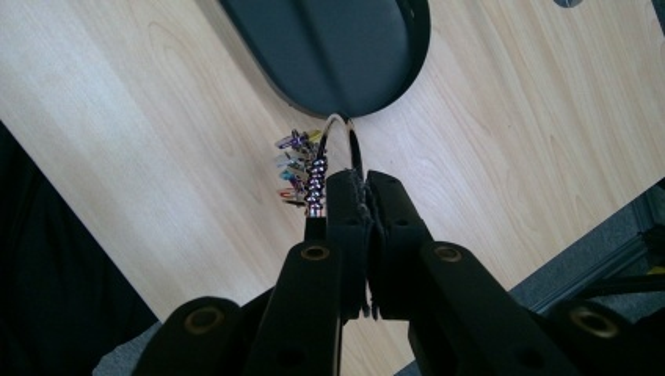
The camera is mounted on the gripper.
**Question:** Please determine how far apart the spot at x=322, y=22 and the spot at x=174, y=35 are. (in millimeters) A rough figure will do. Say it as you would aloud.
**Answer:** one hundred twenty-six millimetres

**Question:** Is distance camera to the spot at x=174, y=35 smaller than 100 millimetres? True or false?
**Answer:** false

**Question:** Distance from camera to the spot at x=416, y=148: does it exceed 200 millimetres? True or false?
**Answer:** true

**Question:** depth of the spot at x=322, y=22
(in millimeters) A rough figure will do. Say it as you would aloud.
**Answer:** three hundred four millimetres

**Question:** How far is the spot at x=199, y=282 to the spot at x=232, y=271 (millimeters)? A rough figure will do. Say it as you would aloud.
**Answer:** thirty-one millimetres

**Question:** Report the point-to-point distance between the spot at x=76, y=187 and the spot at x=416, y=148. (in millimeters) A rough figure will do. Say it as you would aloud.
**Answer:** three hundred four millimetres

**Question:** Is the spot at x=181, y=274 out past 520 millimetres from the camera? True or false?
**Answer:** false

